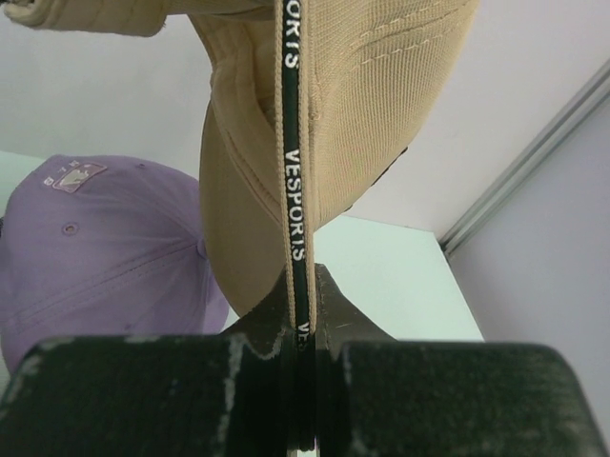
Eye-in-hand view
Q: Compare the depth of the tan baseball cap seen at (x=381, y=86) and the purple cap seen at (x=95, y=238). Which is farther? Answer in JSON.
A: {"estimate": "purple cap"}
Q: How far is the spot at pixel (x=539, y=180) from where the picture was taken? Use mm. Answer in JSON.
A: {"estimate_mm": 615}
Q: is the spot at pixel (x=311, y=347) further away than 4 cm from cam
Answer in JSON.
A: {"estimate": true}
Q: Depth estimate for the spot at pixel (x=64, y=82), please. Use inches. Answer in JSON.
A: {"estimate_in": 17.3}
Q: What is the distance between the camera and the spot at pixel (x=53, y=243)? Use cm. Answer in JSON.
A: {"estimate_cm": 20.7}
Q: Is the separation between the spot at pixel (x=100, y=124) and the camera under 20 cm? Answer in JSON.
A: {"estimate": false}
